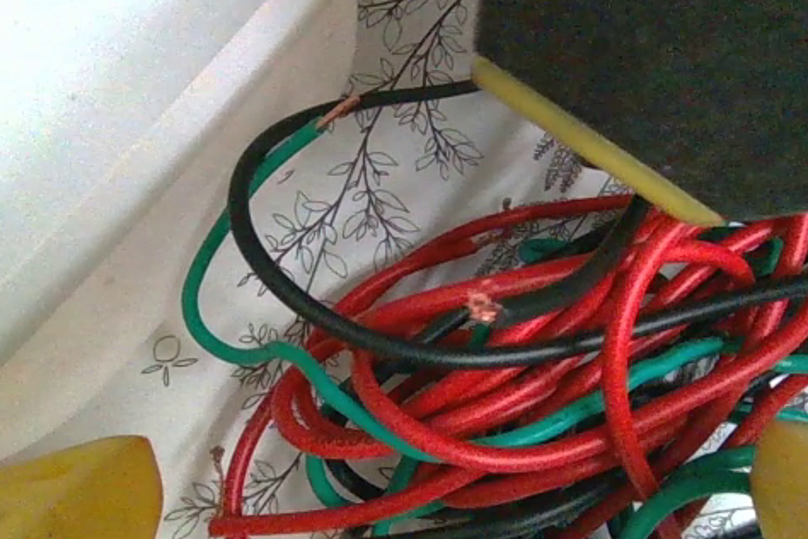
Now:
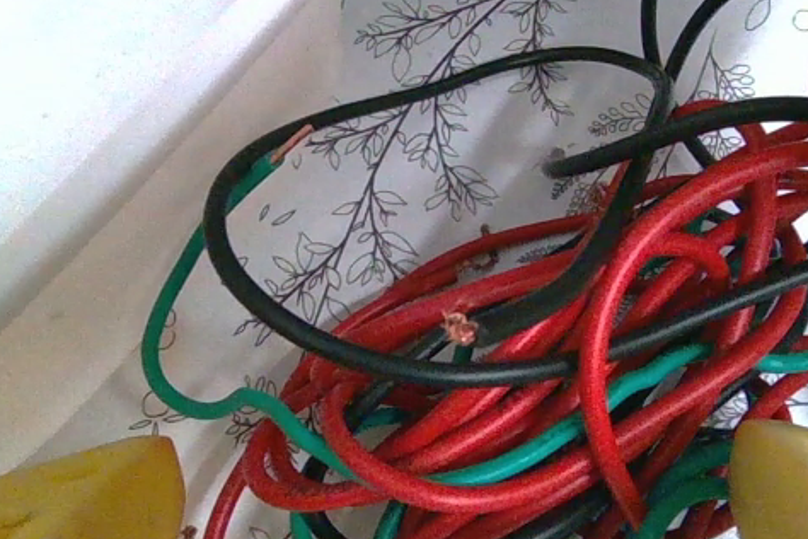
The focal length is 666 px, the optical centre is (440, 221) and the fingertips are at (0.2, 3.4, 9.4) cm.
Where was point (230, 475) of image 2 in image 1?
[257, 409]
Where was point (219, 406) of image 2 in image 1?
[251, 353]
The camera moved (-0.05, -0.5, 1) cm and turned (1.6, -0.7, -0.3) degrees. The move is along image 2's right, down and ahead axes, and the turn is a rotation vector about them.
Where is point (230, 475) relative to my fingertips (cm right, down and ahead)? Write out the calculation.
Match in image 1: (257, 409)
Lens distortion: small
Without the rotation = (257, 409) rotated by (-1.6, 0.7, 0.3) degrees = (263, 428)
Disparity in y = 428 - 475 = -47 px
Pixels from centre = 428 - 221 = 207 px
Depth = (focal length · move down - pixels from centre · move ahead) / disparity = (666 · (-0.5) - 207 · 1) / (-47) = (-333 - 207) / (-47) = -540 / (-47) = 11.5 cm
Right of the camera = (x - centre x) · depth / focal length = (230 - 440) · 11.5 / 666 = -3.6 cm
Down from the camera = (y - centre y) · depth / focal length = (475 - 221) · 11.5 / 666 = 4.4 cm
From the fingertips = (right, down, depth) - fingertips = (-3.6, 4.4, 11.5) - (0.2, 3.4, 9.4) = (-3.8, 1.0, 2.1) cm
If I closed now, would that point be between the fingertips? maybe
